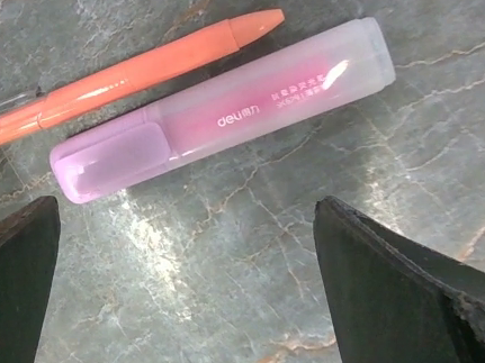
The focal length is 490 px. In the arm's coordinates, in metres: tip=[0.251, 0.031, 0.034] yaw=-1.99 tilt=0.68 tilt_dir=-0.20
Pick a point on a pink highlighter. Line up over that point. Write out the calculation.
Pink highlighter: pixel (224, 110)
Where the gripper would land: (201, 180)
Offset right in the picture ~ 0.010 m
Offset up in the picture ~ 0.027 m
Picture right, in the arm's axes = (cos(yaw), sin(yaw)) = (cos(-1.99), sin(-1.99)) = (-0.407, -0.913)
Picture up, in the arm's axes = (-sin(yaw), cos(yaw)) = (0.913, -0.407)
Move = offset right * picture right + offset up * picture up = 0.010 * (-0.407, -0.913) + 0.027 * (0.913, -0.407) = (0.021, -0.020) m
New position = tip + move = (0.251, 0.031) + (0.021, -0.020) = (0.272, 0.011) m
Length of the move = sqrt(0.021**2 + (-0.020)**2) = 0.029 m
Lined up already (within 0.02 m)? 0.029 >= 0.02, so no
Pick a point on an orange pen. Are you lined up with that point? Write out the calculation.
Orange pen: pixel (100, 91)
Where the gripper would land: (201, 180)
Offset right in the picture ~ -0.035 m
Offset up in the picture ~ 0.032 m
Picture right, in the arm's axes = (cos(yaw), sin(yaw)) = (cos(-1.99), sin(-1.99)) = (-0.407, -0.913)
Picture up, in the arm's axes = (-sin(yaw), cos(yaw)) = (0.913, -0.407)
Move = offset right * picture right + offset up * picture up = -0.035 * (-0.407, -0.913) + 0.032 * (0.913, -0.407) = (0.043, 0.019) m
New position = tip + move = (0.251, 0.031) + (0.043, 0.019) = (0.294, 0.050) m
Length of the move = sqrt(0.043**2 + 0.019**2) = 0.047 m
Lined up (within 0.02 m)? 0.047 >= 0.02, so no
